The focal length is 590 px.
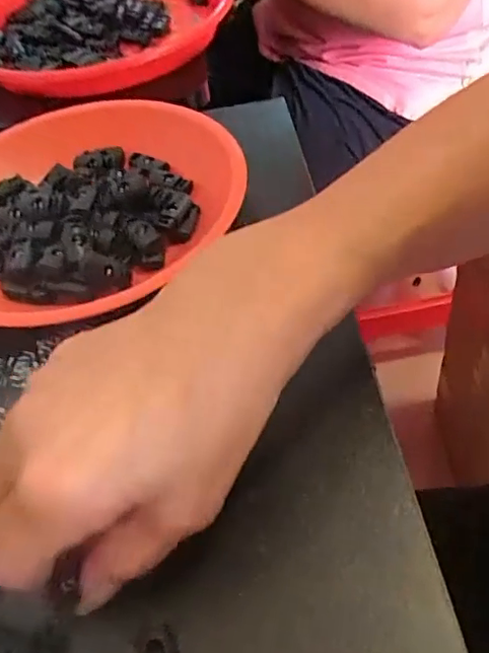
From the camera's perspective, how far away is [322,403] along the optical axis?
0.869ft

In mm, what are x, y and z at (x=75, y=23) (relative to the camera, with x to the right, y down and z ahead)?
(-148, -270, 550)

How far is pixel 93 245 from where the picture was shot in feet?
1.105

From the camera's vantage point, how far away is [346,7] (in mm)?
624

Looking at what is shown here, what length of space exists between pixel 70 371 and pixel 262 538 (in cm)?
10.3

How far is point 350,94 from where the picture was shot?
760 millimetres

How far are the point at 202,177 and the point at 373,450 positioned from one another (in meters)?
0.210

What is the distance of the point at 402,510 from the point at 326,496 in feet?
0.106

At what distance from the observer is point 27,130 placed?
16.74 inches

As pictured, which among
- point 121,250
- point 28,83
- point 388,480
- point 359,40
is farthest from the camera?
point 359,40

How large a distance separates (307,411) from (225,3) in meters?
0.424

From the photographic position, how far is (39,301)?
0.337 metres

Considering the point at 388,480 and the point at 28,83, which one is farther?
the point at 28,83

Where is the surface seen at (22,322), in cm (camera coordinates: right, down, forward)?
(-10.7, -0.2, 30.4)

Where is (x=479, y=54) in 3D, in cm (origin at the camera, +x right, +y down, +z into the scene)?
(29.2, -33.8, 71.1)

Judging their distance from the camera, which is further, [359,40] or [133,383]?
[359,40]

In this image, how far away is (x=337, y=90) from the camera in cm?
76.3

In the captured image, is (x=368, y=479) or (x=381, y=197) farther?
(x=368, y=479)

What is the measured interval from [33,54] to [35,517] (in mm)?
478

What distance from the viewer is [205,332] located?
0.637ft

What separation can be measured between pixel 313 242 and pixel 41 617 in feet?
0.576

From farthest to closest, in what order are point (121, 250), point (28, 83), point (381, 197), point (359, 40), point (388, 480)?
point (359, 40)
point (28, 83)
point (121, 250)
point (388, 480)
point (381, 197)

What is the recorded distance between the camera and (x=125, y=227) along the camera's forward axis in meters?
0.344
